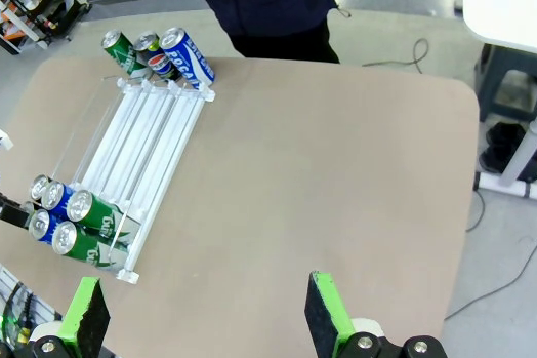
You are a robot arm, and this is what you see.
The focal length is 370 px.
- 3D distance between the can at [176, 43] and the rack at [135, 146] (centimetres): 22.3
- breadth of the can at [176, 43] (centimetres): 5.1
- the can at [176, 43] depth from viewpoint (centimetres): 61.9
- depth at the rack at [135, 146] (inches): 28.6
